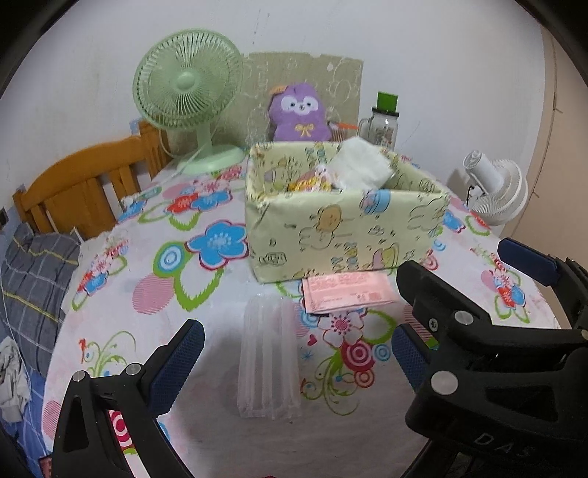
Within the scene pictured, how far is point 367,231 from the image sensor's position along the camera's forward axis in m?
0.19

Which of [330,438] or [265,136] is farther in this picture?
[265,136]

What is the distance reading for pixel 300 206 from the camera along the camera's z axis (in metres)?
0.16

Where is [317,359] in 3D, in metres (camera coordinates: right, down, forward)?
(0.017, 0.082, 0.170)

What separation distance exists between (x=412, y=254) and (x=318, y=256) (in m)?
0.11

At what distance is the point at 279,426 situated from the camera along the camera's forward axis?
0.13m

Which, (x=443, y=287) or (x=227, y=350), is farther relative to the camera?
(x=227, y=350)

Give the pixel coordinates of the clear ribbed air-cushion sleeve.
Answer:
[268, 360]

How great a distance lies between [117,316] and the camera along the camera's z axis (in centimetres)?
18.2

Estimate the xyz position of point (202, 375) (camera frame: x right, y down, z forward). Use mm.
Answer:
(-76, 96, 154)

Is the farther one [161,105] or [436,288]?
[161,105]

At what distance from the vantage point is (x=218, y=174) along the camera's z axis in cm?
43.9

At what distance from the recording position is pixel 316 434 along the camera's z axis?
0.12 meters

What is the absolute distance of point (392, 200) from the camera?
6.79 inches

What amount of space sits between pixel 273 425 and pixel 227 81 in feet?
1.62

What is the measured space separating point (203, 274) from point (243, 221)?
10.4cm

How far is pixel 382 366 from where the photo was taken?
162mm

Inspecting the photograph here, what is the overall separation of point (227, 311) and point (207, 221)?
0.16 meters
